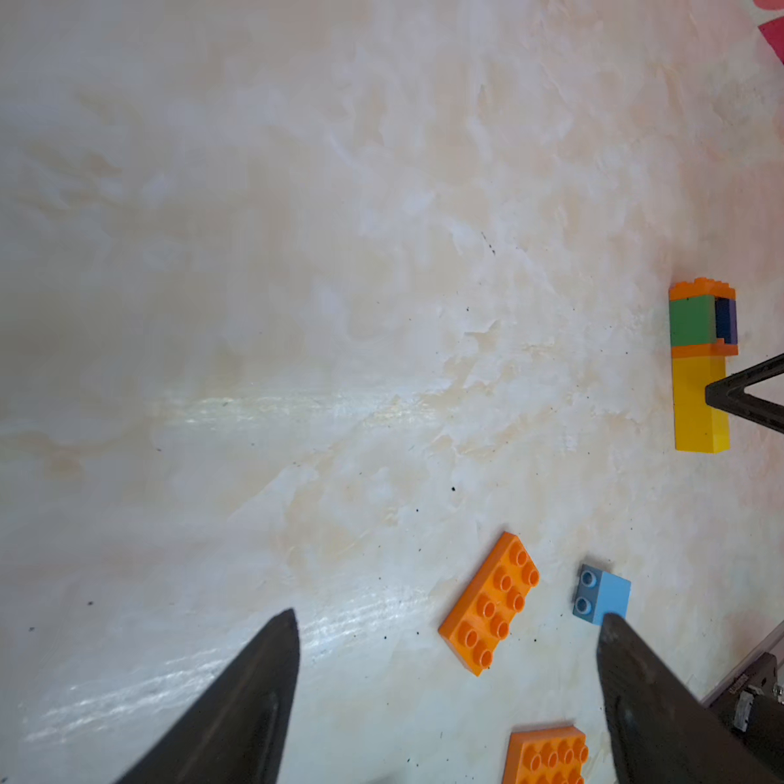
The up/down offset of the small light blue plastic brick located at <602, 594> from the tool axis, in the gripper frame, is 16 cm down.
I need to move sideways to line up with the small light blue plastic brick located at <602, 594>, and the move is 10 cm right.
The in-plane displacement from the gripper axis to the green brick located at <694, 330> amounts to 21 cm right and 4 cm down.
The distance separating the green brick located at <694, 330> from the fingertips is 37 cm.
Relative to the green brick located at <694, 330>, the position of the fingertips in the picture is lower.
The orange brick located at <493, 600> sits 15 cm from the gripper's fingertips.
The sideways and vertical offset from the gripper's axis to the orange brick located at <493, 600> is 2 cm right and 12 cm down.
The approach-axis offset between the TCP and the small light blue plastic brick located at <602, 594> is 14 cm.
